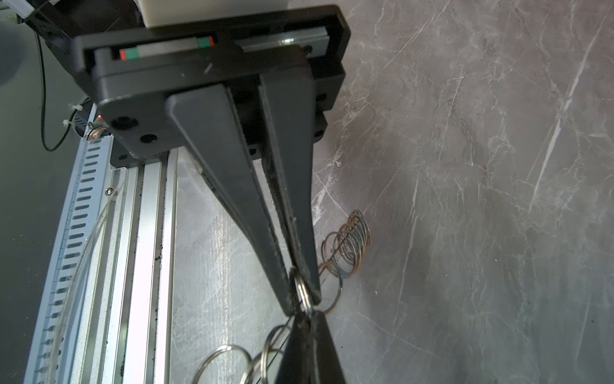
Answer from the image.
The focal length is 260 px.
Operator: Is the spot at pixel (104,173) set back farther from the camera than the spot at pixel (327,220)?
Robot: yep
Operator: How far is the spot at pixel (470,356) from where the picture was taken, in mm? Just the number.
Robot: 237
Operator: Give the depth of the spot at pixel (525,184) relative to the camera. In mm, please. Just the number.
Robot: 287
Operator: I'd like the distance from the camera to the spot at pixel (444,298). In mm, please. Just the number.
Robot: 254
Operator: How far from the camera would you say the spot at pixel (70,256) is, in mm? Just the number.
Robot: 298
